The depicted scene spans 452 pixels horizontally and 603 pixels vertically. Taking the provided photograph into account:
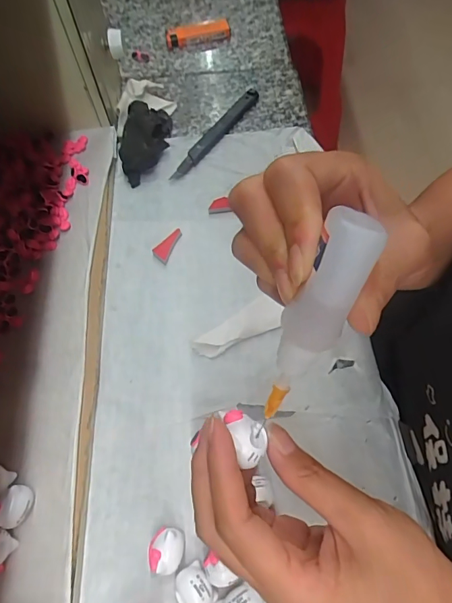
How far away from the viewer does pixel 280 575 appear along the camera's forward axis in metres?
0.155

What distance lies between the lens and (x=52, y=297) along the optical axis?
0.351 meters

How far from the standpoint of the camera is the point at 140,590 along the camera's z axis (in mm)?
270

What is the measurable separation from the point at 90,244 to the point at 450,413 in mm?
301

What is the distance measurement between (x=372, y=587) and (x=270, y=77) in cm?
50.0

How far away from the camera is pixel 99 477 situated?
30.3 cm

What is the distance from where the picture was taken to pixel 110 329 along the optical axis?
0.347 m

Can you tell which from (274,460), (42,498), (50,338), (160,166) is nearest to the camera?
(274,460)

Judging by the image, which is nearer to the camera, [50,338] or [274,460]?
[274,460]

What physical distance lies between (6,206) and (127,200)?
10.7cm

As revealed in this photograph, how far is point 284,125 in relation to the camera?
0.455 metres

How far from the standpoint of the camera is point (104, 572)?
0.275 metres

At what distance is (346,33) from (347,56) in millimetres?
82

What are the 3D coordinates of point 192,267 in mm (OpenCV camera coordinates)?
(-29, -30, 375)

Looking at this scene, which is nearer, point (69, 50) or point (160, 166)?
point (69, 50)

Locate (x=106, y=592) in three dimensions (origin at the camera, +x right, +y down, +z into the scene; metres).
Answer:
(-0.076, 0.184, 0.270)

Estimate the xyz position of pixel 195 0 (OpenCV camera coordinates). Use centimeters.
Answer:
(-4.1, -40.8, 57.8)

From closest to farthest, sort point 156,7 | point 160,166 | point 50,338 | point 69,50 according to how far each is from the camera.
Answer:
point 50,338 → point 69,50 → point 160,166 → point 156,7

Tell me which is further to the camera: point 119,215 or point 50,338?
point 119,215

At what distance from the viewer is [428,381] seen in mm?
271

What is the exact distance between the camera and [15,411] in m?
0.308

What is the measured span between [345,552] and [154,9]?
0.654 m

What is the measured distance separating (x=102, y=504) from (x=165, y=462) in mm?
50
